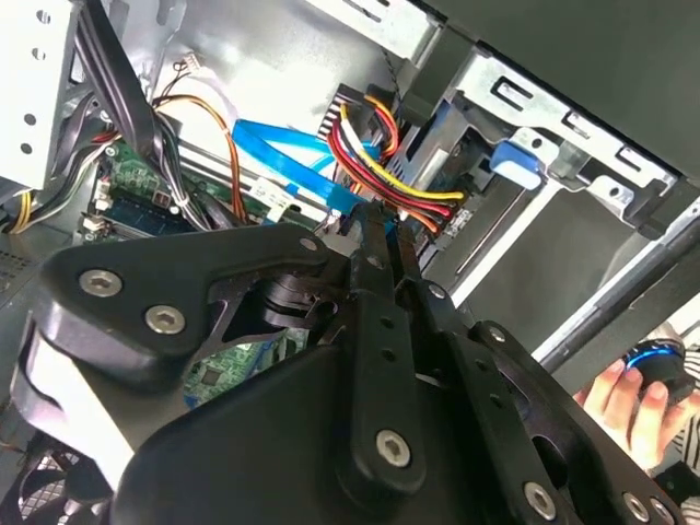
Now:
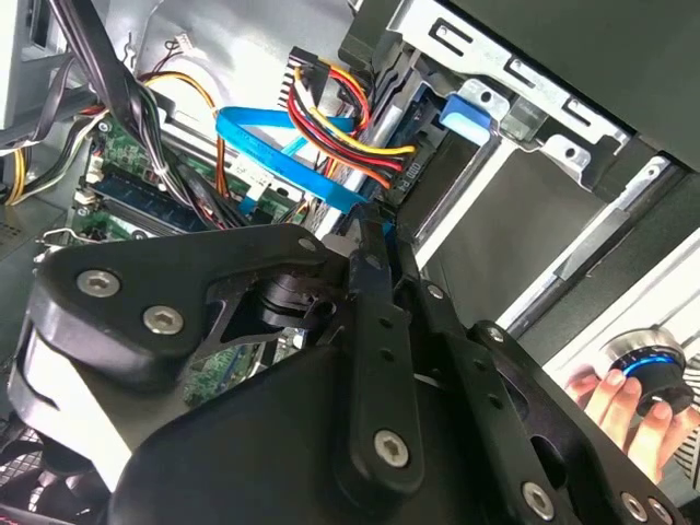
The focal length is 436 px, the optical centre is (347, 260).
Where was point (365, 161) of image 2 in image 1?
[412, 204]
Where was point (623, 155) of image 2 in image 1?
[670, 196]
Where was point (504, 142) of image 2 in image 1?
[550, 183]
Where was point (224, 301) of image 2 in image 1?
on the gripper
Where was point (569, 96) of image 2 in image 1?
[622, 145]
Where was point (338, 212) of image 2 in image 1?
hidden
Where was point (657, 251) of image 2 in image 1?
[698, 283]
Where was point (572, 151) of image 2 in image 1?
[616, 190]
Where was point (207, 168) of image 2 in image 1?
[217, 188]
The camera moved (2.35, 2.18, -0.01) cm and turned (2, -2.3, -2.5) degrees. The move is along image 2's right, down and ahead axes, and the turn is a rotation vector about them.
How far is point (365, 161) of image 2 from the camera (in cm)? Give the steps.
Match in image 1: (412, 204)
Lens distortion: small
With the camera's turn undone = (412, 204) rotated by (-2, 2.3, 2.5) degrees = (432, 222)
Shift in x = 432 − 365 = 67 px
Pixels from centre = 432 − 347 = 85 px
Depth = (focal length × move right − pixels from centre × move ahead) ÷ shift = (436 × 2.35 − 85 × (-0.01)) ÷ 67 = (1024.6 − (-0.85)) ÷ 67 = 1025.45 ÷ 67 = 15.3 cm
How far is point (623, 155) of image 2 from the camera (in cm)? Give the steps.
Match in image 1: (670, 196)
Lens distortion: small
With the camera's turn undone = (670, 196) rotated by (-2, 2.3, 2.5) degrees = (699, 225)
Shift in x = 699 − 623 = 76 px
Pixels from centre = 699 − 347 = 352 px
Depth = (focal length × move right − pixels from centre × move ahead) ÷ shift = (436 × 2.35 − 352 × (-0.01)) ÷ 76 = (1024.6 − (-3.52)) ÷ 76 = 1028.12 ÷ 76 = 13.5 cm
